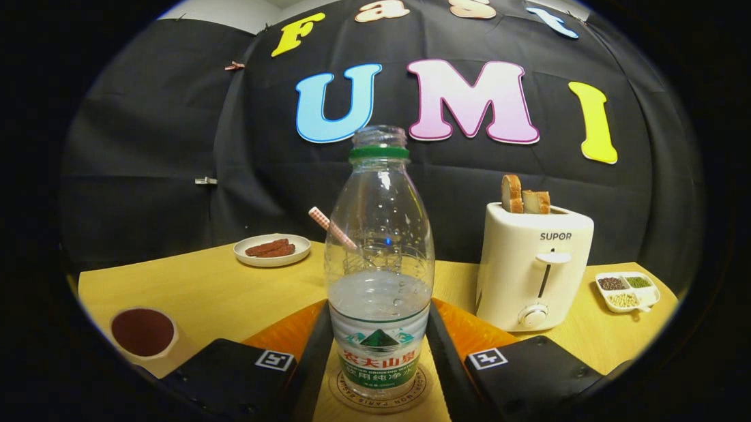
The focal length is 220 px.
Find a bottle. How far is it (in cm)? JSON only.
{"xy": [380, 251], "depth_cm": 9.9}
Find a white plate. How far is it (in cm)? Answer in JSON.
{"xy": [277, 263], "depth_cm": 42.8}
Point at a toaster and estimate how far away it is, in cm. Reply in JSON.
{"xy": [535, 244], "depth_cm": 16.2}
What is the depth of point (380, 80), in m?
0.542
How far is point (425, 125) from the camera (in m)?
0.512
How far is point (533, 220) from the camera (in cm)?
17.6
